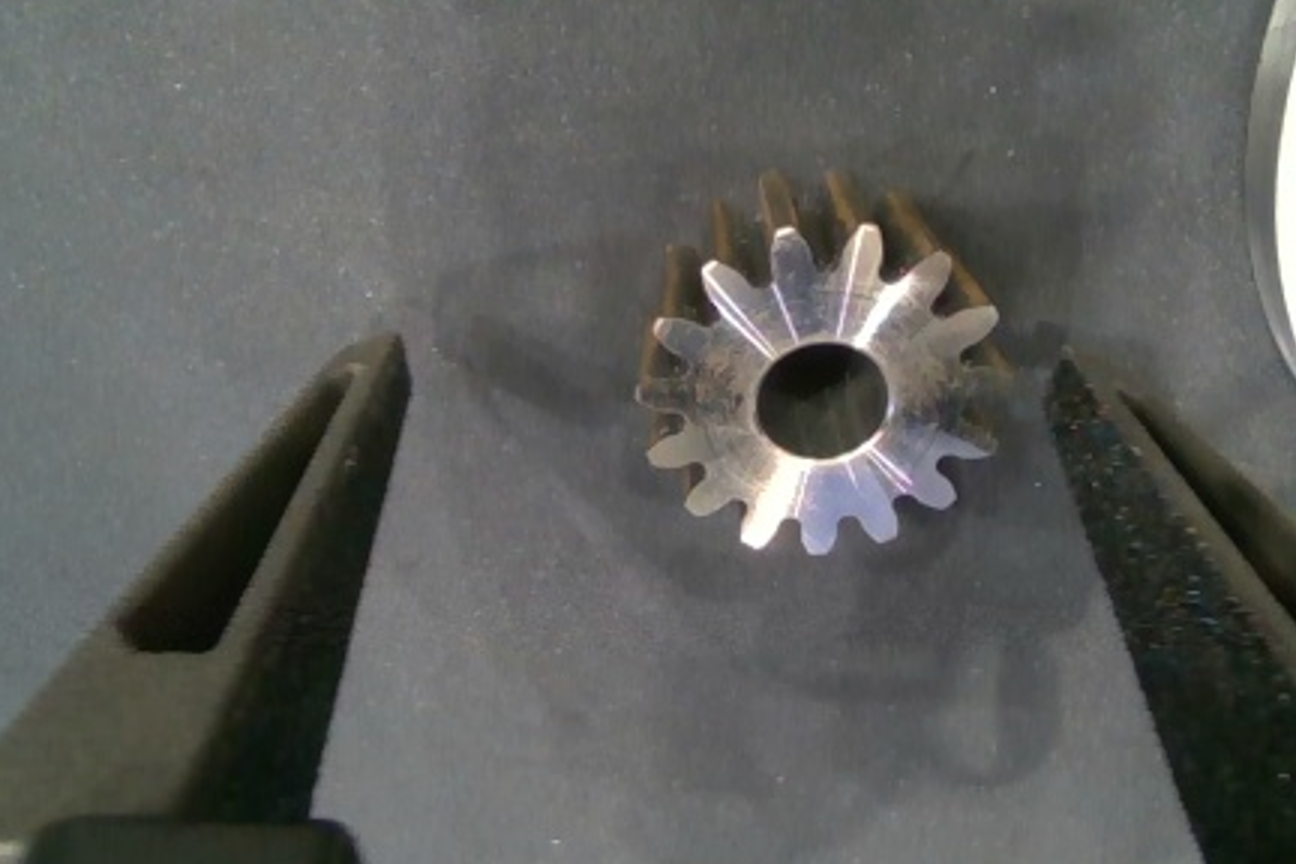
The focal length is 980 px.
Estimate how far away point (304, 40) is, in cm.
12.1
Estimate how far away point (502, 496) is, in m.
0.151
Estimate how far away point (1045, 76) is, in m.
0.119
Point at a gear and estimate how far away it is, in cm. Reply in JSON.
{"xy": [832, 346], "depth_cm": 12.2}
